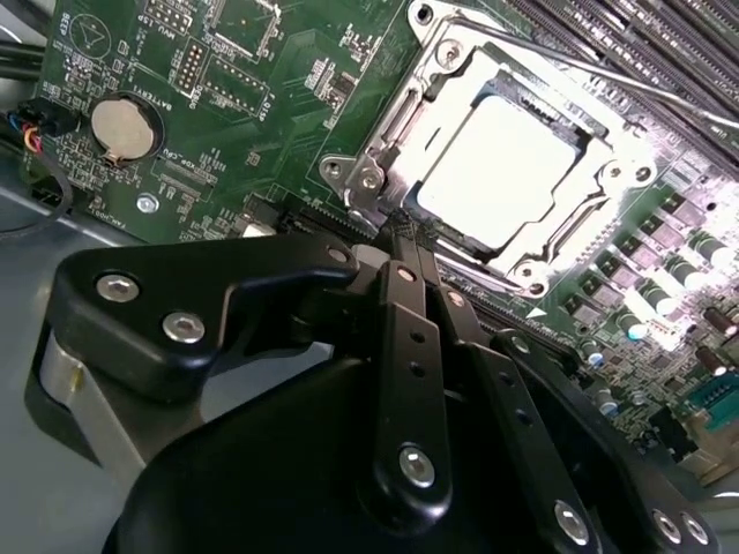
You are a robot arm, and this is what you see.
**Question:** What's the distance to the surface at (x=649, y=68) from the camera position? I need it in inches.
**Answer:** 5.6 in.

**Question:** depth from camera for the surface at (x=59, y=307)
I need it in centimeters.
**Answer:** 6.8 cm.

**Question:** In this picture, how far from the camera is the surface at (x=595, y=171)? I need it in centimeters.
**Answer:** 15.4 cm.

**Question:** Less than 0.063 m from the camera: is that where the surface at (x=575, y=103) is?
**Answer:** No.

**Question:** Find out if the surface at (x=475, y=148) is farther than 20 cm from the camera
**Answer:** No.

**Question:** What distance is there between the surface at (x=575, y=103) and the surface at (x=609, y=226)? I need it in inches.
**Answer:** 2.0 in.

